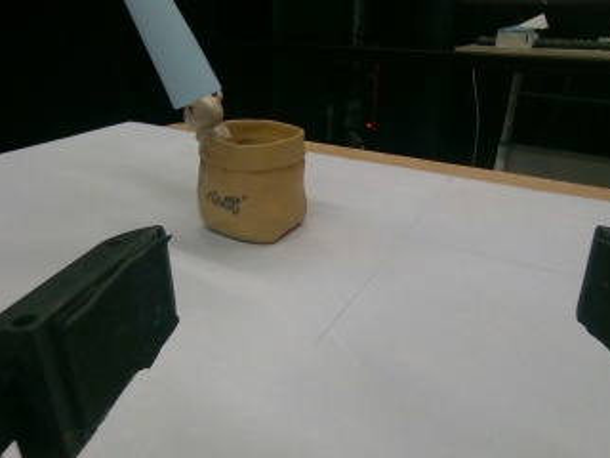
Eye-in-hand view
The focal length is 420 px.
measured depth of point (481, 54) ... 1.02 m
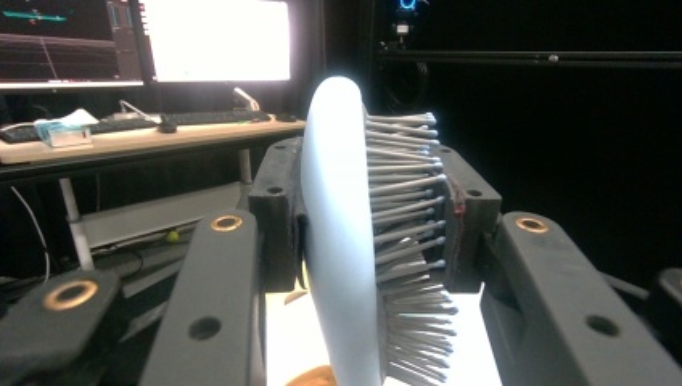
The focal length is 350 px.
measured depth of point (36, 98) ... 1.29 m
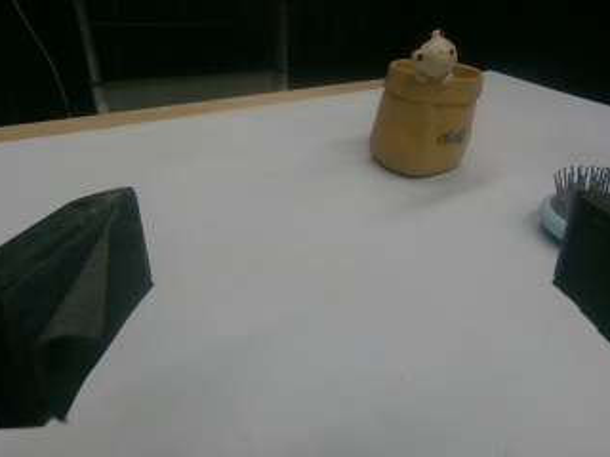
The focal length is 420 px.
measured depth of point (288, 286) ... 0.22 m
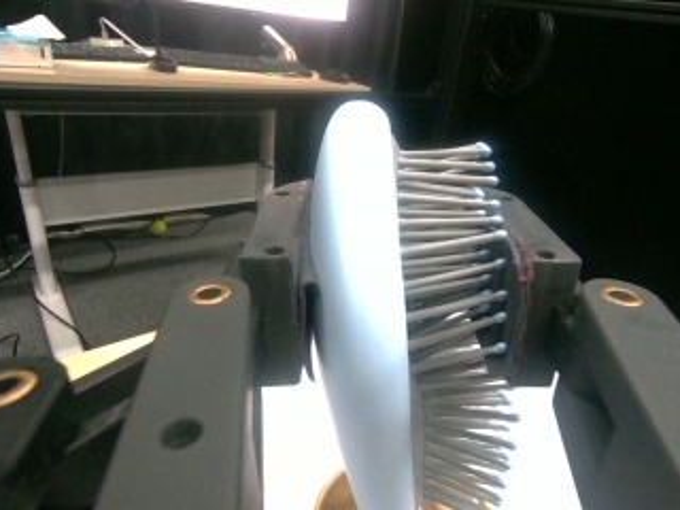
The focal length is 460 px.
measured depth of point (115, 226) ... 1.98 m
